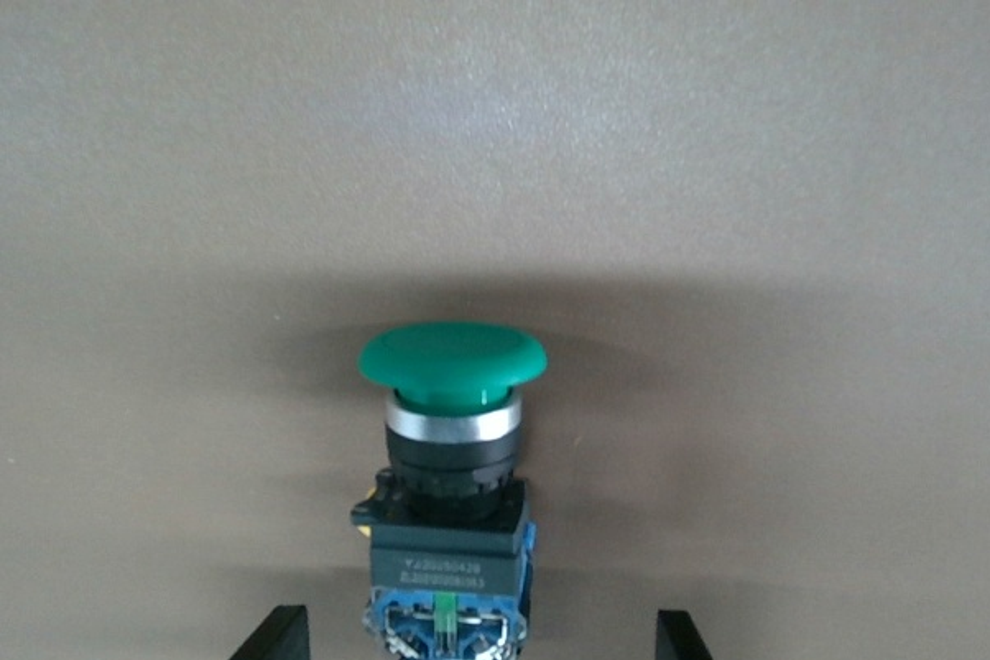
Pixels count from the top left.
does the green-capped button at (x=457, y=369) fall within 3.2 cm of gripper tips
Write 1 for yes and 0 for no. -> 0
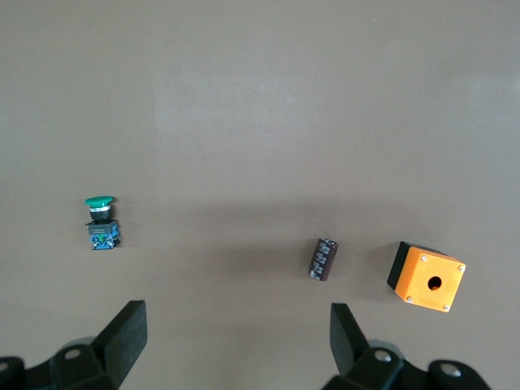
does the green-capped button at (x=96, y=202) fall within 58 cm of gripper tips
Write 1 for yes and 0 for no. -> 1
